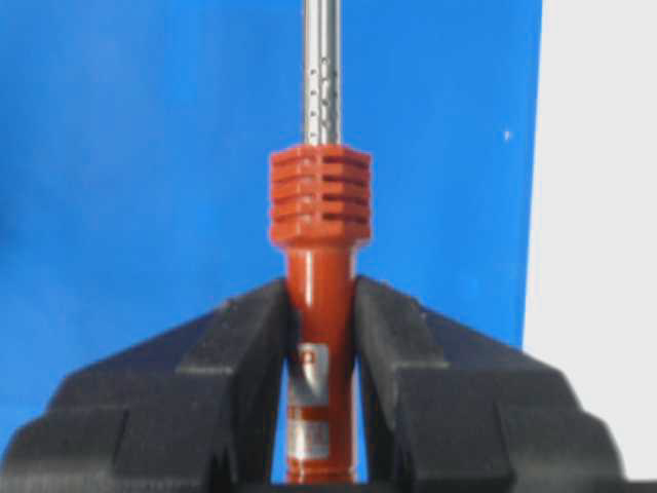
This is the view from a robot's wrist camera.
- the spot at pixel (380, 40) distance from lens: 32.4 cm.
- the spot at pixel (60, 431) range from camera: 6.9 cm.
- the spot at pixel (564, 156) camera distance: 33.2 cm.
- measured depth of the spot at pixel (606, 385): 33.3 cm.
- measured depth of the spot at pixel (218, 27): 31.5 cm.
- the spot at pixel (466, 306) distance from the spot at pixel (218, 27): 17.9 cm.
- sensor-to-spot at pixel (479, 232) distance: 32.6 cm.
